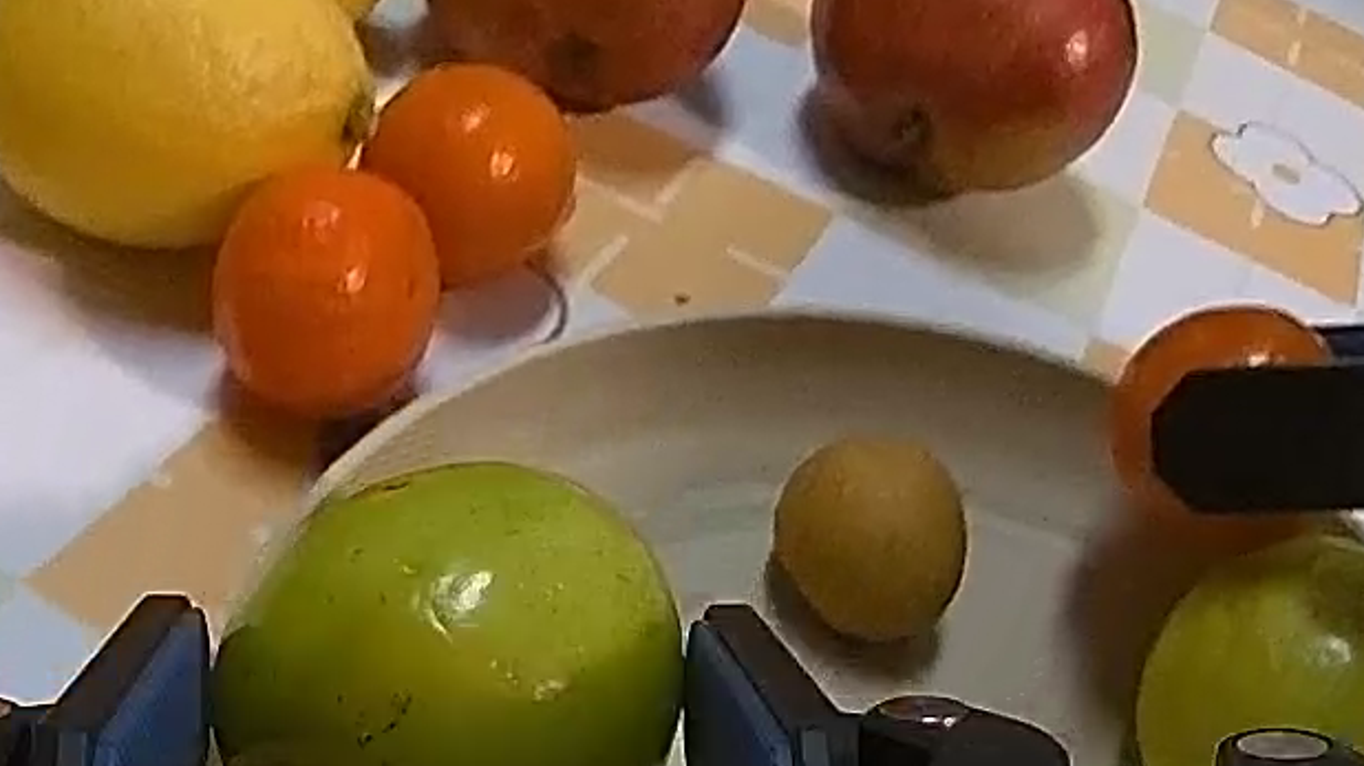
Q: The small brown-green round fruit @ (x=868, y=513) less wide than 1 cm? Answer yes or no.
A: no
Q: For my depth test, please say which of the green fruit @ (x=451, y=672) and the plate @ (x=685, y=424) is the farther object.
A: the plate
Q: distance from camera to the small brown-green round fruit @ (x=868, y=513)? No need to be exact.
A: roughly 22 cm
